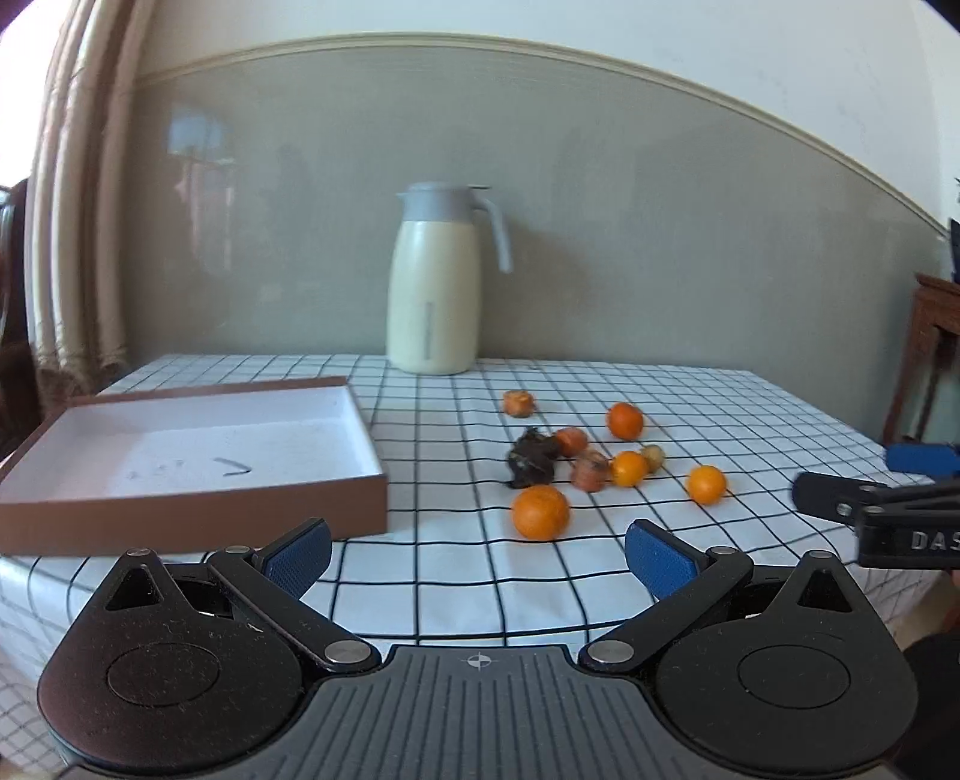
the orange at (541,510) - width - 3.9 cm
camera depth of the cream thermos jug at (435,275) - 58.7 cm
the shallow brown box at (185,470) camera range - 33.3 cm
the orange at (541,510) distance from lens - 29.4 cm
